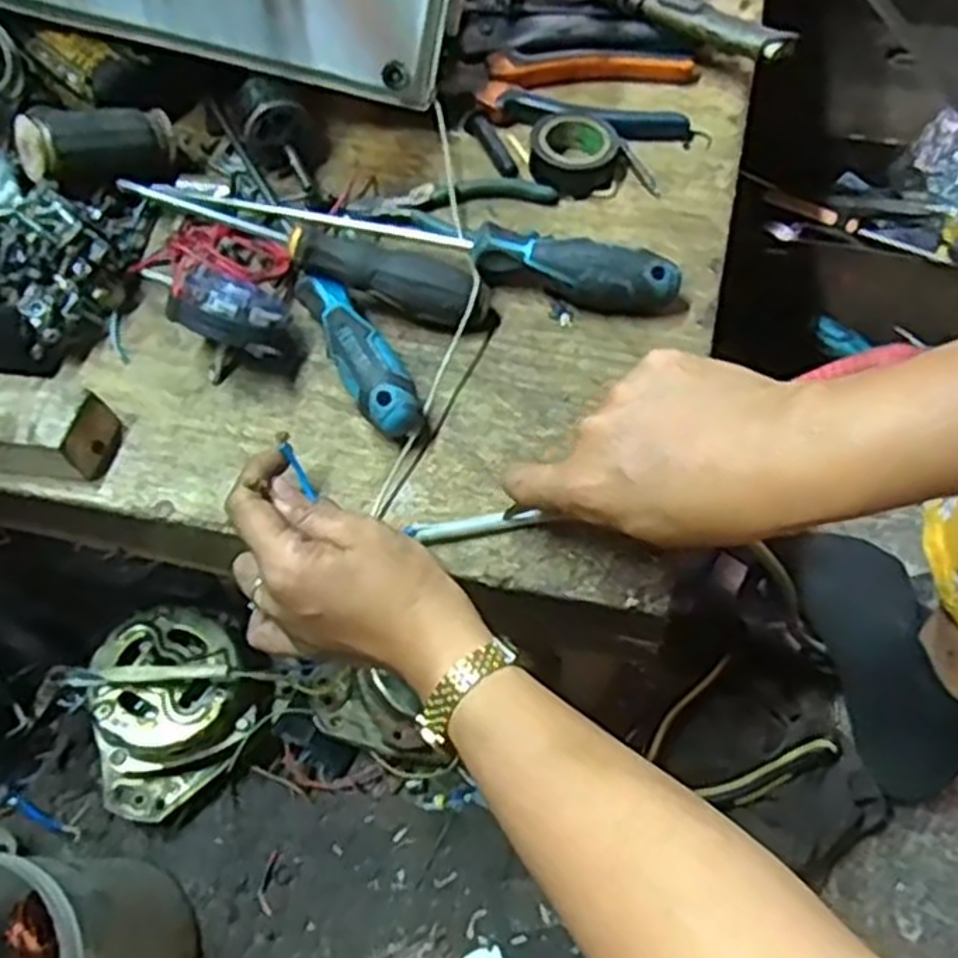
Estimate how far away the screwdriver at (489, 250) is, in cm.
52.8
